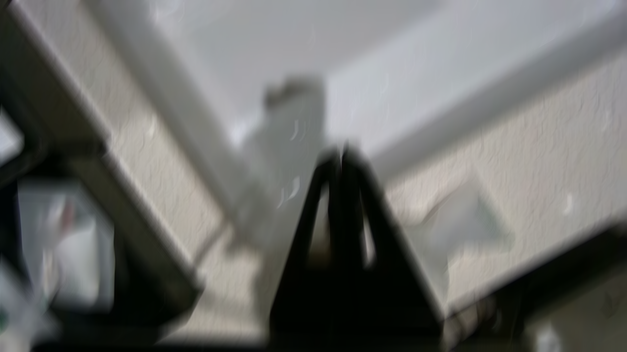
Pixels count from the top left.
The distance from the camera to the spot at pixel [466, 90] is 28.2 cm.
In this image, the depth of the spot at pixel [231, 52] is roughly 26.0 cm.
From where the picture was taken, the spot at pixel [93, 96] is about 25.9 cm away.
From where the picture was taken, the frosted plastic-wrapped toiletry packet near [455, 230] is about 25.2 cm away.
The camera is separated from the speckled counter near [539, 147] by 26.7 cm.
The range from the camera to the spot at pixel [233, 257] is 27.6 cm.
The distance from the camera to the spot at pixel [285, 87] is 26.9 cm.
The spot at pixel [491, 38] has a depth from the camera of 27.5 cm.
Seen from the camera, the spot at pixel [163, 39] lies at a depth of 25.6 cm.
